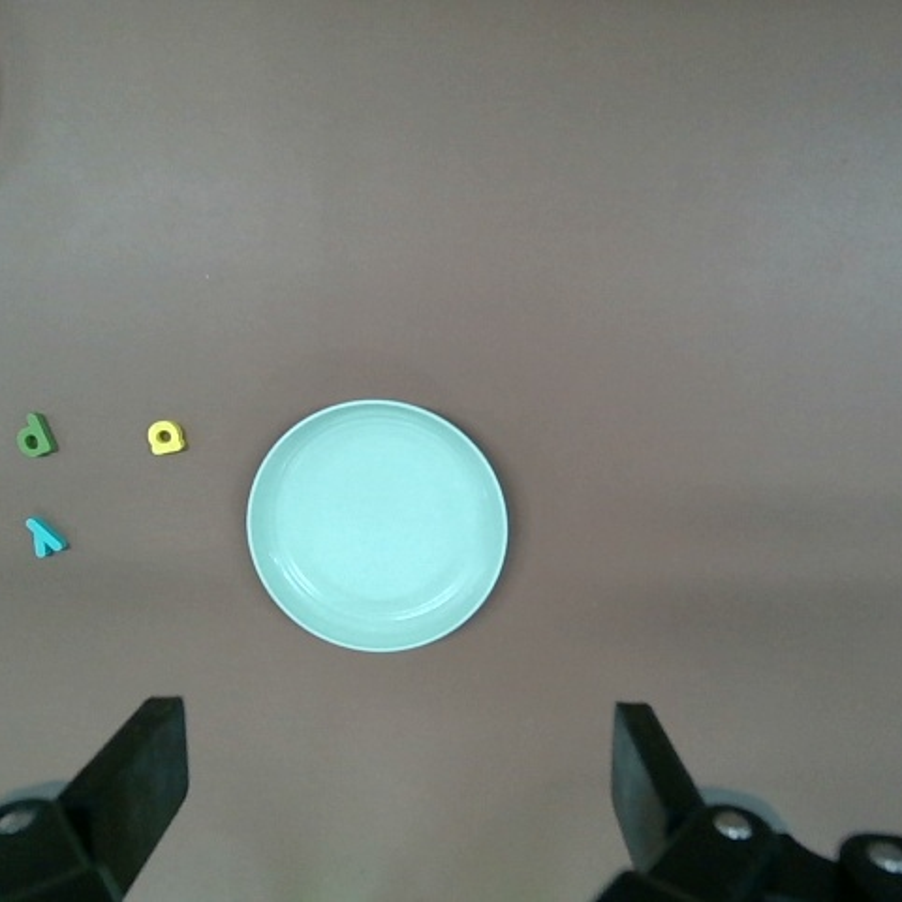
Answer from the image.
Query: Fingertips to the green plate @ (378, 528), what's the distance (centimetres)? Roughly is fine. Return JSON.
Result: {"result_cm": 41}
